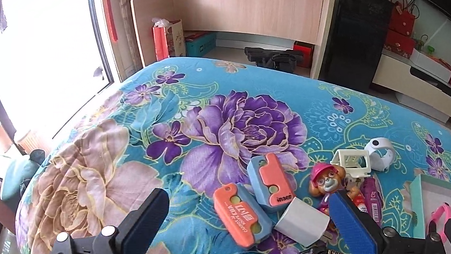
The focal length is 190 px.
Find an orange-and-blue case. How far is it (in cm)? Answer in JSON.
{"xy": [241, 215], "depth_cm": 17.7}
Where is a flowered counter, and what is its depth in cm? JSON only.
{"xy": [125, 151], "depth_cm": 23.9}
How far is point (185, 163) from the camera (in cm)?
24.3
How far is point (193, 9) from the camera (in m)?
1.283
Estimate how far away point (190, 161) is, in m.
0.245
